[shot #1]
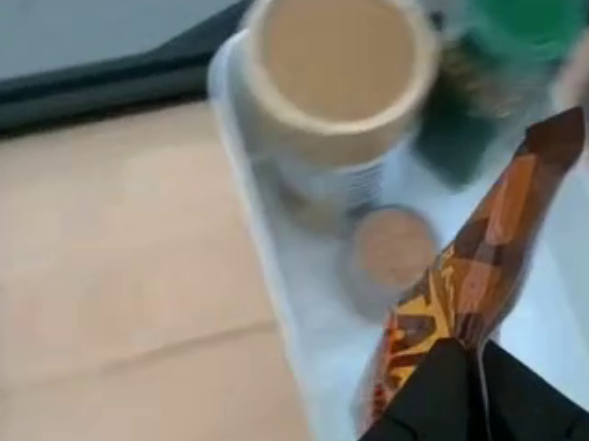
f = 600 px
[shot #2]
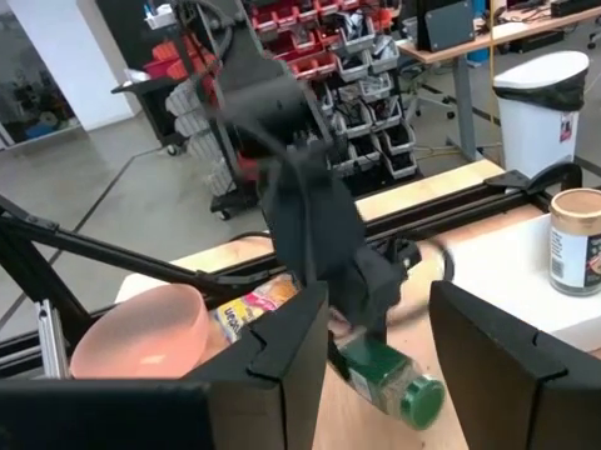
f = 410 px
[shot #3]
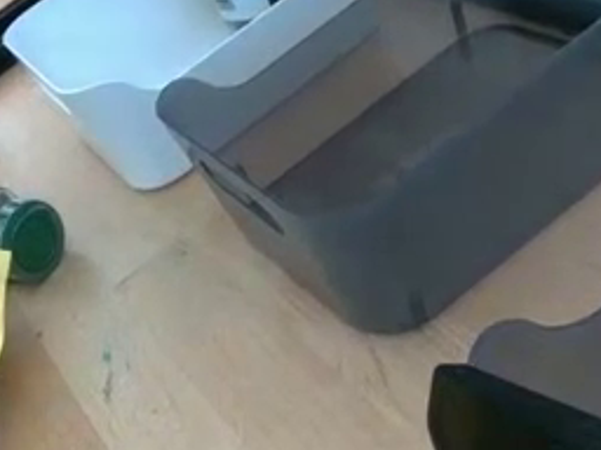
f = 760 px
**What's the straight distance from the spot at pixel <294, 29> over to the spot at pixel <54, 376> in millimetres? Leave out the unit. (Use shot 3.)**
222

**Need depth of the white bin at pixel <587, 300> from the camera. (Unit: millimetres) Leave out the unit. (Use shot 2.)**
425

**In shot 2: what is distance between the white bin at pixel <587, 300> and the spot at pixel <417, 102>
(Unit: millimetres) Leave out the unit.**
3448

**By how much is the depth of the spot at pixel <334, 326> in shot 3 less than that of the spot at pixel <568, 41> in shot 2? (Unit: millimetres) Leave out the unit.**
3262

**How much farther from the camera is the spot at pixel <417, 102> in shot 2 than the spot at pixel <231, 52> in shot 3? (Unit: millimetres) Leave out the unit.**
3178

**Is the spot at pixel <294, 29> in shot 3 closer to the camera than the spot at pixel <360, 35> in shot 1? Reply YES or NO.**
NO

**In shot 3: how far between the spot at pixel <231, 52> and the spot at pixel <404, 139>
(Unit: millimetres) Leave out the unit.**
98

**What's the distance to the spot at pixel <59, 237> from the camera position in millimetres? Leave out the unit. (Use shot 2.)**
560

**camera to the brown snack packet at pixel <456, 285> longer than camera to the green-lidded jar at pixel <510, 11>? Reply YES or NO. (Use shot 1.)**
NO

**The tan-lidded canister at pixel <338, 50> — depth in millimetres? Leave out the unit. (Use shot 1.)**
182

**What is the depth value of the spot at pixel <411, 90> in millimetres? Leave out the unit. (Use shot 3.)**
419

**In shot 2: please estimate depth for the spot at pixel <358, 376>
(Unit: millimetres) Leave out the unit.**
366

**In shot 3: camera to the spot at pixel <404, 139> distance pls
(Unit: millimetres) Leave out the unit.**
395

